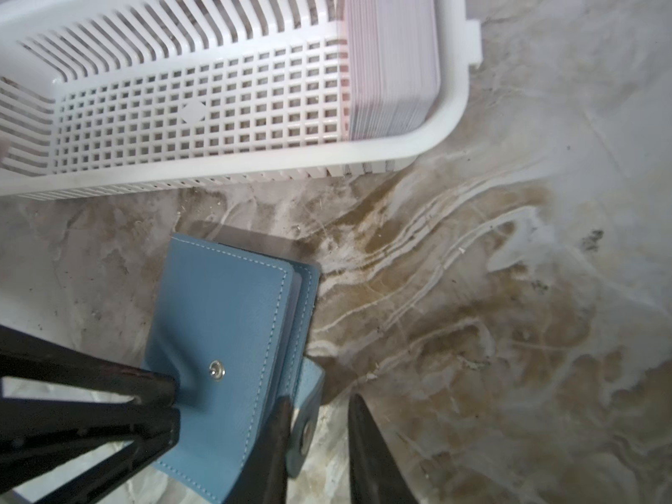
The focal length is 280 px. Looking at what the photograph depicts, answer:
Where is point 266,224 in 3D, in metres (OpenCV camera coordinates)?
(-0.037, -0.013, 0.147)

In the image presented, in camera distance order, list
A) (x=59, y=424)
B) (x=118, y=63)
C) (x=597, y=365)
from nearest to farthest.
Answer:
(x=59, y=424) < (x=597, y=365) < (x=118, y=63)

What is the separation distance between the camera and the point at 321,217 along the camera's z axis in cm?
14.1

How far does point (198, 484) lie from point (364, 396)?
0.272 ft

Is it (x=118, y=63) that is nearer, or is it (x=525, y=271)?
(x=525, y=271)

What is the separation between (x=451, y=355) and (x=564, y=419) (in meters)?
0.043

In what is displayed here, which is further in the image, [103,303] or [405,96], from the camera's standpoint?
[103,303]

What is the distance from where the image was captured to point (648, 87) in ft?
0.393

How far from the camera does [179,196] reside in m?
0.159

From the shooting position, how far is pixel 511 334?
120mm

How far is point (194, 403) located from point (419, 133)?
0.141m

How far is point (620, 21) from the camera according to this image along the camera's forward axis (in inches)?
4.89

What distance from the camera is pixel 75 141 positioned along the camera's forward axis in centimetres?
17.8

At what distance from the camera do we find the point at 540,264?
0.120 metres

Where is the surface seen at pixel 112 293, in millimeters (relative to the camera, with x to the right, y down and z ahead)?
(-134, 23, 161)

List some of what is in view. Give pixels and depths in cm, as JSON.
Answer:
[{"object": "white slotted basket", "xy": [201, 170], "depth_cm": 10.9}, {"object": "credit cards", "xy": [393, 69], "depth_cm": 8.2}, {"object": "cover", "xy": [222, 314], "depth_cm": 12.7}]

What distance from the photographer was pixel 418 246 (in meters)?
0.130

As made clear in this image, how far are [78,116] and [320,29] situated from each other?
0.568 ft
